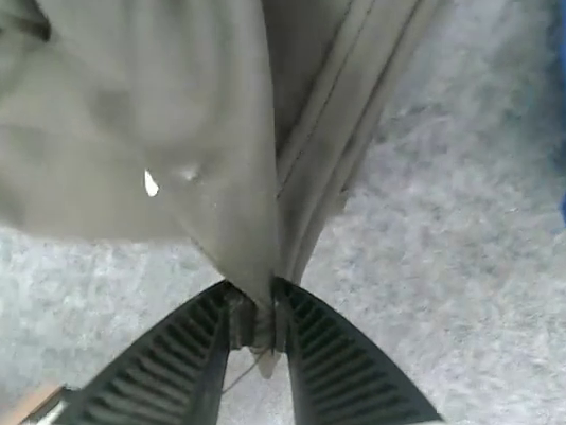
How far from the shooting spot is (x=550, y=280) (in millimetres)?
197

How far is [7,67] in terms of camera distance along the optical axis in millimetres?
157

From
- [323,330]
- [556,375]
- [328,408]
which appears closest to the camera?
[328,408]

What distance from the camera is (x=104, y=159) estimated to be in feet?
0.550

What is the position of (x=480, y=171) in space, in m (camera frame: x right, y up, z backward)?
(0.074, 0.015, -0.178)

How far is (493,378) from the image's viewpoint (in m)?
0.219

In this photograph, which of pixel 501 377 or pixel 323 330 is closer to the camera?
pixel 323 330

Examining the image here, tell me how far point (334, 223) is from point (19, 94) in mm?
119

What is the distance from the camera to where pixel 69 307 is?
0.208 m

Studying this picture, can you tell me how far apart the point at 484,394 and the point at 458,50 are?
0.158 meters

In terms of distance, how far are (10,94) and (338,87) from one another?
0.108 metres

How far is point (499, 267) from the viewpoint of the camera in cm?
19.5

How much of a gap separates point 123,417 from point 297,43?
11.6cm

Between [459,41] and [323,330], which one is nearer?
[323,330]

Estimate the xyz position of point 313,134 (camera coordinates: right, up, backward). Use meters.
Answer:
(0.010, 0.026, -0.158)

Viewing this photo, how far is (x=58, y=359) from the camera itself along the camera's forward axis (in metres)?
0.221

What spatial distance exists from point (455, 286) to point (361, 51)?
0.107 m

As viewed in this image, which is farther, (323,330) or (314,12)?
(314,12)

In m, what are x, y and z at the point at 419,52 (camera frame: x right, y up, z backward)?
(0.046, 0.054, -0.160)

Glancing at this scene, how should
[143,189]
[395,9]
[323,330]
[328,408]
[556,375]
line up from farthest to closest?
1. [556,375]
2. [143,189]
3. [395,9]
4. [323,330]
5. [328,408]

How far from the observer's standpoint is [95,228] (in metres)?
0.179

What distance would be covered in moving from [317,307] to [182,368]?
0.122 feet

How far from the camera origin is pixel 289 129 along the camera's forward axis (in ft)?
0.527
